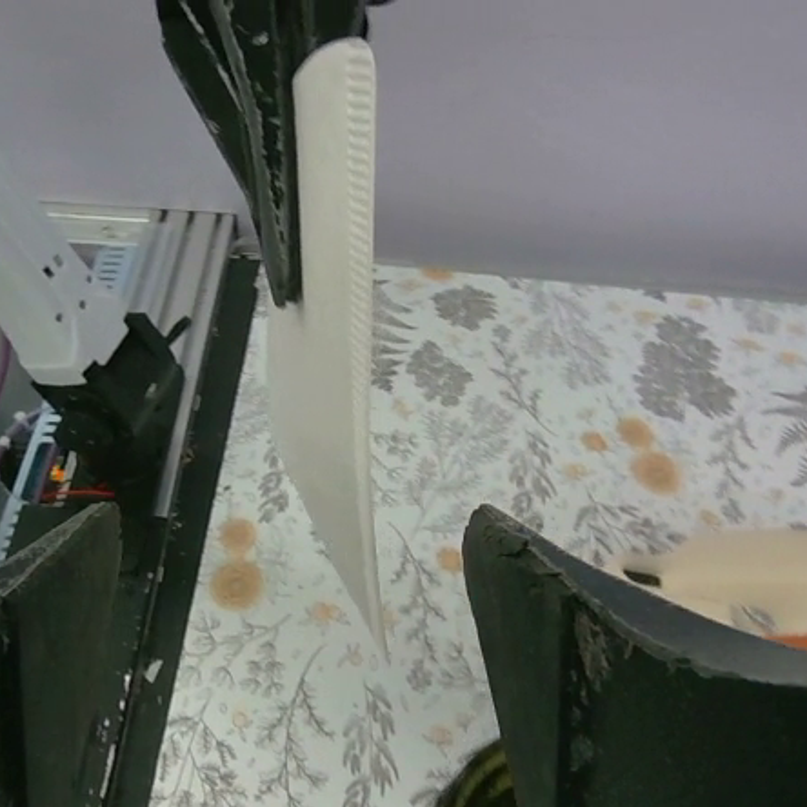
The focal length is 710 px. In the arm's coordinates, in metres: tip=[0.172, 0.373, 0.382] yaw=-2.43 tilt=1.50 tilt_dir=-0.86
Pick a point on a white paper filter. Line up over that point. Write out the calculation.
White paper filter: at (317, 337)
Going straight down, the gripper lands at: (271, 801)
Error right in the image ≈ 0.005 m
Error up in the image ≈ 0.034 m
Image right, in the arm's axes = (cos(yaw), sin(yaw)) = (cos(-2.43), sin(-2.43)) = (-0.757, -0.653)
Image up, in the arm's axes = (-sin(yaw), cos(yaw)) = (0.653, -0.757)
Move = error right * image right + error up * image up = 0.005 * (-0.757, -0.653) + 0.034 * (0.653, -0.757) = (0.018, -0.029) m
Goal = tip + move = (0.172, 0.373) + (0.018, -0.029) = (0.190, 0.344) m
Length of the move = sqrt(0.018^2 + (-0.029)^2) = 0.034 m
Lined up already (within 0.02 m)? 0.034 >= 0.02, so no
